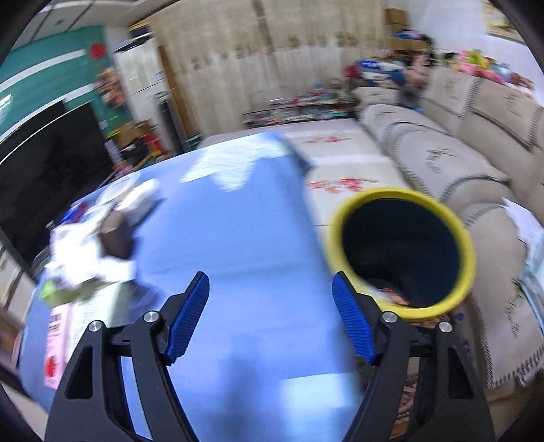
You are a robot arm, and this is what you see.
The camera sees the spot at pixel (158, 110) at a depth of 77.2 inches.
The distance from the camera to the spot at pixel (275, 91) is 91.3 inches.
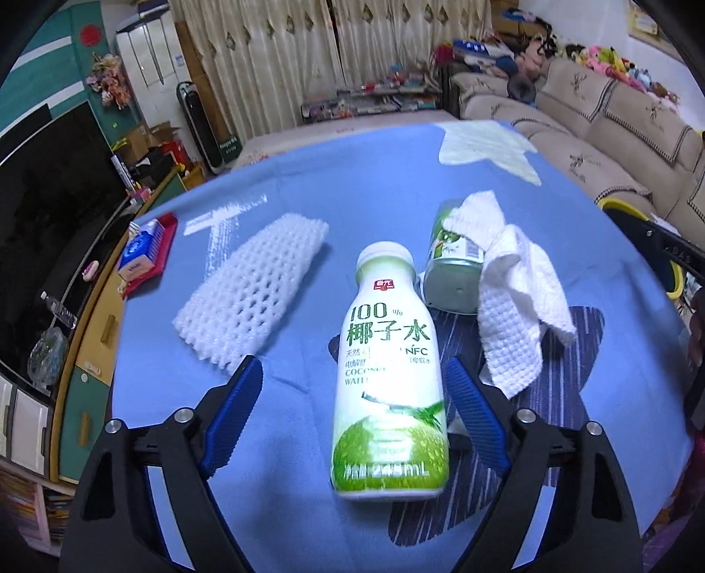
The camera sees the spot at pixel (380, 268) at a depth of 6.2 inches.
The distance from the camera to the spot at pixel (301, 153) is 12.7 inches.
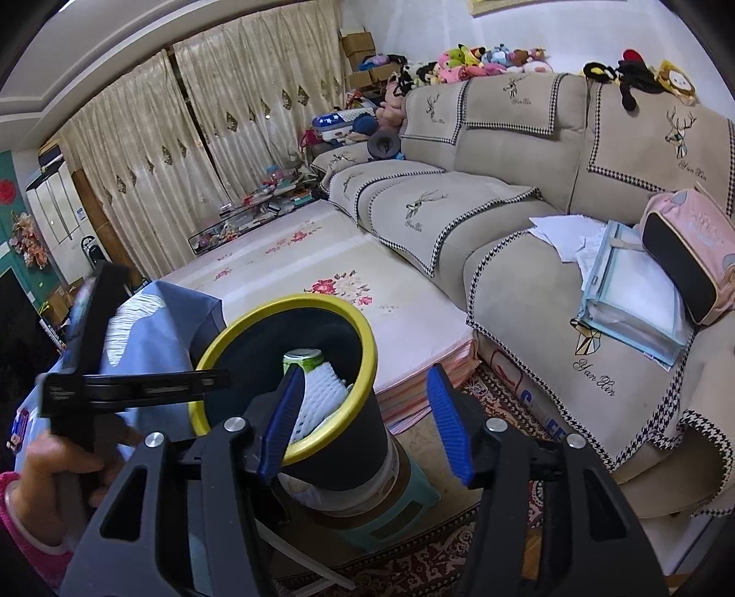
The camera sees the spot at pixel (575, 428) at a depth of 17.0 inches.
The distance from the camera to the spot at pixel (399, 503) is 17.1 inches.
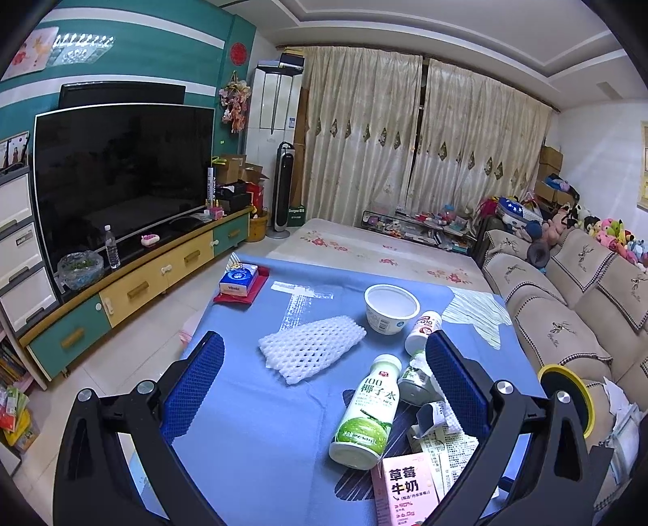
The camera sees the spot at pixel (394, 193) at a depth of 106.9 inches.
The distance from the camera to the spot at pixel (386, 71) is 81.0 inches.
